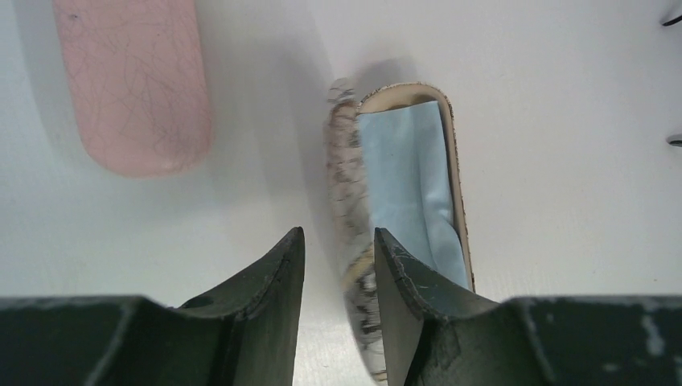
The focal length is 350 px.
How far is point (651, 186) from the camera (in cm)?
28.8
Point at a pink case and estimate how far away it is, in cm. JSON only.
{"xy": [131, 50], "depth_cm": 16.1}
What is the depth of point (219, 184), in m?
0.207
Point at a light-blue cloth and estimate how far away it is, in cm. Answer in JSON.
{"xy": [401, 133], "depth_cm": 20.9}
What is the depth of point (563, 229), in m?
0.268
